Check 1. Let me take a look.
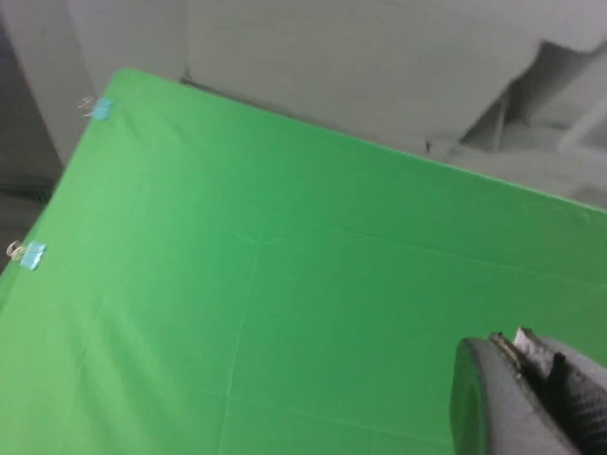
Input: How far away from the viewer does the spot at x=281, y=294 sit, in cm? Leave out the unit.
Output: 54.9
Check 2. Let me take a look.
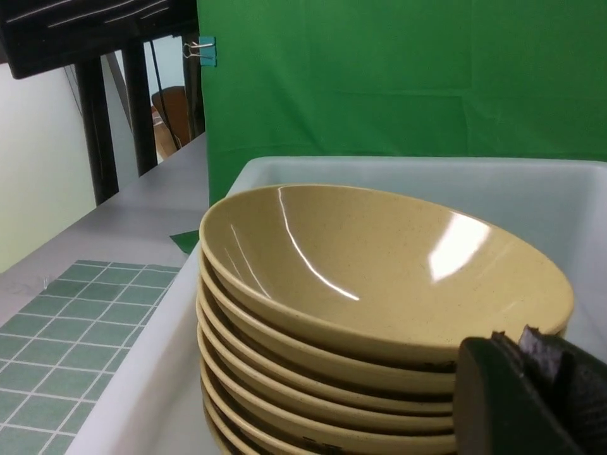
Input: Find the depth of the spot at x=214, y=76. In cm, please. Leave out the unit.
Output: 63.9
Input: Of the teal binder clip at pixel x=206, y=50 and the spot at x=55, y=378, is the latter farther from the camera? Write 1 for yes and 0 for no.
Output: 0
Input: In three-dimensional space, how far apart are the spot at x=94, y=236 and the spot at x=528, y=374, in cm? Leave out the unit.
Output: 72.5
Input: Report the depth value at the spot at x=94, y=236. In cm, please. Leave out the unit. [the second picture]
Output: 75.3
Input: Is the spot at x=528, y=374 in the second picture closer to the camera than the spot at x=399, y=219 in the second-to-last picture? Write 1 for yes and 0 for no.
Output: 1
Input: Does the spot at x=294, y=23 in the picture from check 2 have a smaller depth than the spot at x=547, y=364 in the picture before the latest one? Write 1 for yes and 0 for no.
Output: 0
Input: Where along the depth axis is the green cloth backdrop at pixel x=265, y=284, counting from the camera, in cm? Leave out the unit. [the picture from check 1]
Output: 55.1
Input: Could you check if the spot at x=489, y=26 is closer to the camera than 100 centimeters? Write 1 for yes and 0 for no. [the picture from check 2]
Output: 1
